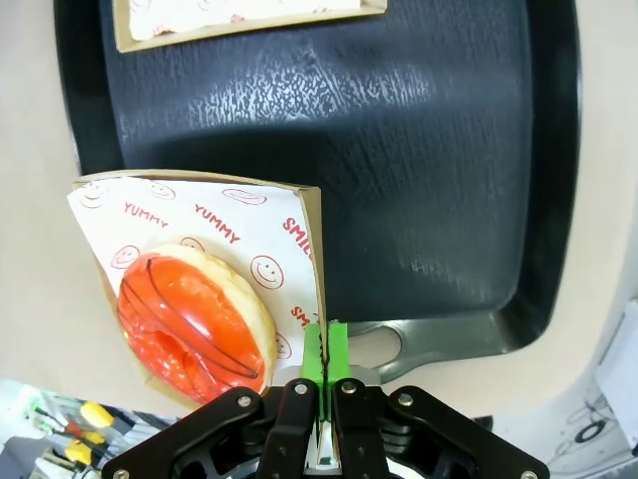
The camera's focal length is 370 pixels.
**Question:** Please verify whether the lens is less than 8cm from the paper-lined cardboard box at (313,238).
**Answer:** nope

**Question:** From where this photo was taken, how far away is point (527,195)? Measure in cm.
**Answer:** 20cm

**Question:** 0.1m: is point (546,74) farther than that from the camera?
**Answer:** yep

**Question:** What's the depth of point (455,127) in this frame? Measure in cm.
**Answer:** 19cm

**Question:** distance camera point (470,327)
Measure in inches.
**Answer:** 9in

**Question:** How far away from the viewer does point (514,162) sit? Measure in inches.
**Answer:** 7in

